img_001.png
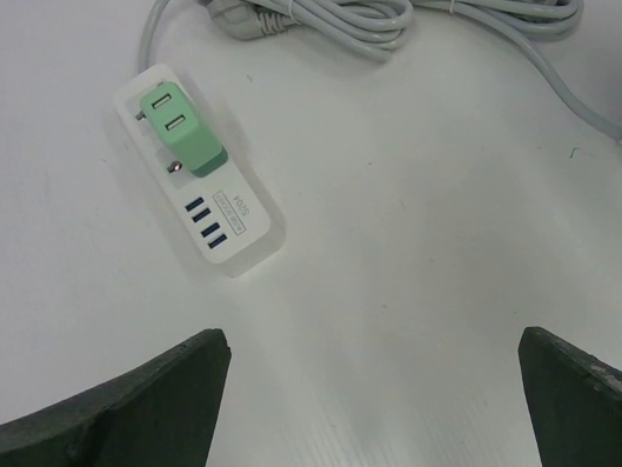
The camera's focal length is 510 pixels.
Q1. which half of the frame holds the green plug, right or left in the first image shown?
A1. left

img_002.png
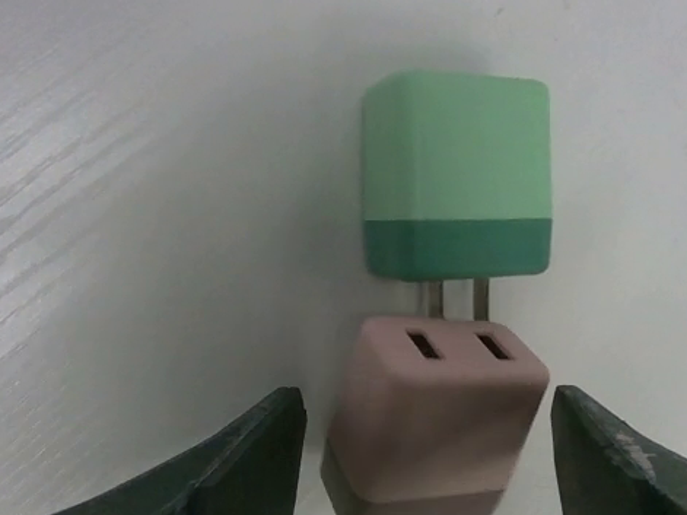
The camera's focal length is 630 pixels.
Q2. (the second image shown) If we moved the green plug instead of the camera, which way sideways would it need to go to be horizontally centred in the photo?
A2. left

